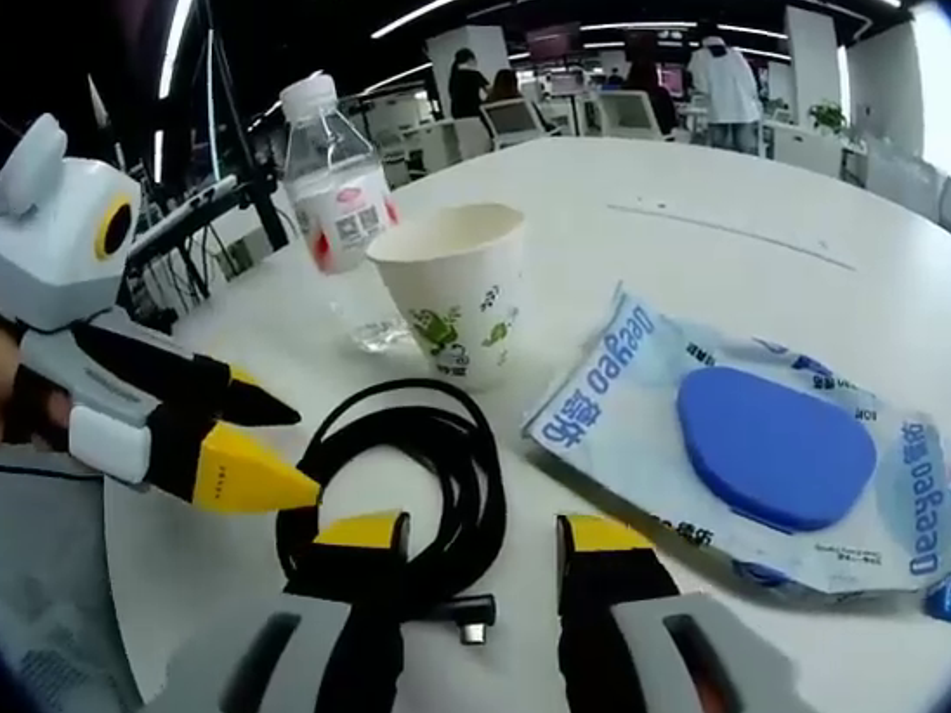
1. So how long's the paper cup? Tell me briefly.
Approximately 8.8 cm.
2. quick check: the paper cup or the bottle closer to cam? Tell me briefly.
The paper cup is closer to the camera.
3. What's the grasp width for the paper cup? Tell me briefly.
5.6 cm
